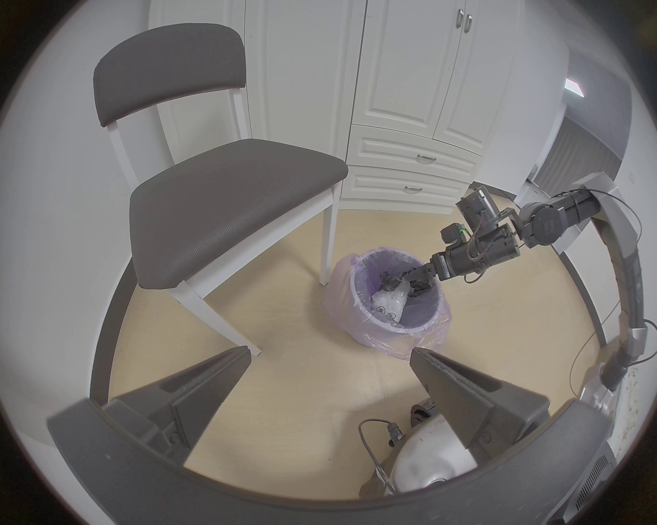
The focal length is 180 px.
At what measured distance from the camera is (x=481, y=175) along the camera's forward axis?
4.402 ft

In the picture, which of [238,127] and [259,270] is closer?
[238,127]

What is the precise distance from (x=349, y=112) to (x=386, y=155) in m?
0.258

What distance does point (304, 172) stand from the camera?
0.903ft

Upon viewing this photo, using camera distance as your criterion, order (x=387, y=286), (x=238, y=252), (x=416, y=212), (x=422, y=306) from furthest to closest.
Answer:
1. (x=416, y=212)
2. (x=387, y=286)
3. (x=422, y=306)
4. (x=238, y=252)

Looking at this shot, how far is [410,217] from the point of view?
97.3 centimetres

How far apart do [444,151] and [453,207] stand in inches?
17.16

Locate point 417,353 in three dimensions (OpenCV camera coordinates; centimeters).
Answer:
(4.9, 5.0, 8.5)

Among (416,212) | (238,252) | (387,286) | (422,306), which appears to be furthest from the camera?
(416,212)

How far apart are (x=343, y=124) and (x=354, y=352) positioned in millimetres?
837

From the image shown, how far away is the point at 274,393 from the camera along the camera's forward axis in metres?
0.418

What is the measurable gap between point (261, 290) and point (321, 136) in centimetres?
65.4

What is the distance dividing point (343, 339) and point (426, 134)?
925 millimetres

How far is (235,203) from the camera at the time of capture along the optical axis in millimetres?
211

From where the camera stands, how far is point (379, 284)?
465mm

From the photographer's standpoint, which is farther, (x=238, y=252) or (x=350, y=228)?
(x=350, y=228)

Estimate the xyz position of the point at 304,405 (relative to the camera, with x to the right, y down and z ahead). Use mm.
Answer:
(-64, 390, 405)

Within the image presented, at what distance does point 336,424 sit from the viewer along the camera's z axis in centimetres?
37.6

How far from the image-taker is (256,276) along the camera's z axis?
654 millimetres

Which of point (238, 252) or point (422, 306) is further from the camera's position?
point (422, 306)

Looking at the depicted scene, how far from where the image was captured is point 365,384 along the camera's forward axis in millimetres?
450

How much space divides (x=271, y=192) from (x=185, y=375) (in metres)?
0.230

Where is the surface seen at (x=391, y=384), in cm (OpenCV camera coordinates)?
(19.3, 36.2, 45.1)
